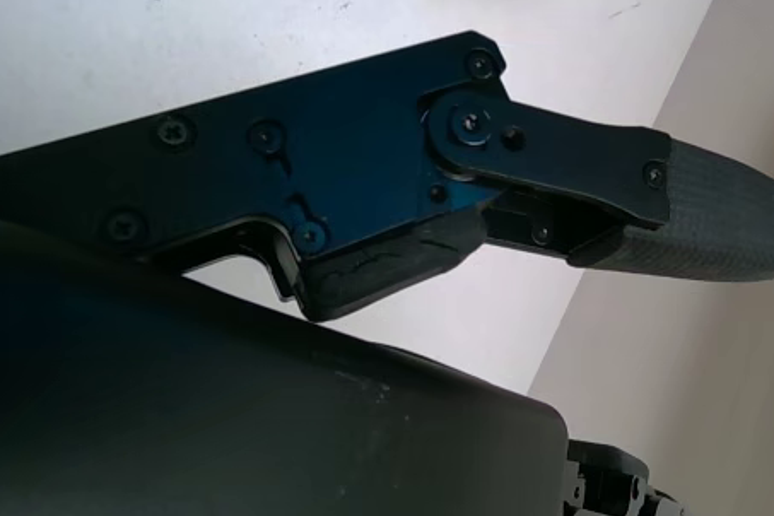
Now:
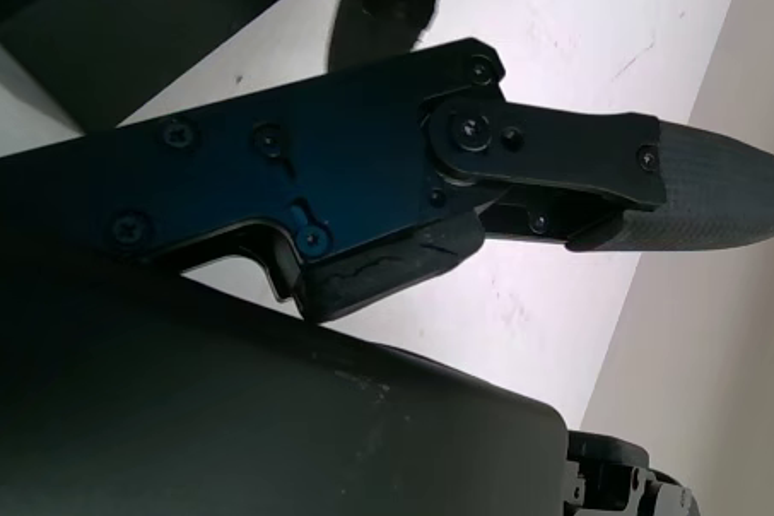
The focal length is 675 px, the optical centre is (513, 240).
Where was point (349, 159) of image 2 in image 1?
on the gripper
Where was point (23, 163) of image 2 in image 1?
on the gripper
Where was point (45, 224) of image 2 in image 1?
on the gripper
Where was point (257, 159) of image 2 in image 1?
on the gripper
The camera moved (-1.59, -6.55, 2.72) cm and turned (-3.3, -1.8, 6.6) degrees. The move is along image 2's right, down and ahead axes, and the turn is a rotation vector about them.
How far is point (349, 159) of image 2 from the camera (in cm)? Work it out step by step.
In image 1: it moves with the camera, so can't triangulate
Depth ≈ 8.2 cm
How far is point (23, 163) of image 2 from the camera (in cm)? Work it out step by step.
In image 1: it moves with the camera, so can't triangulate
Depth ≈ 6.7 cm
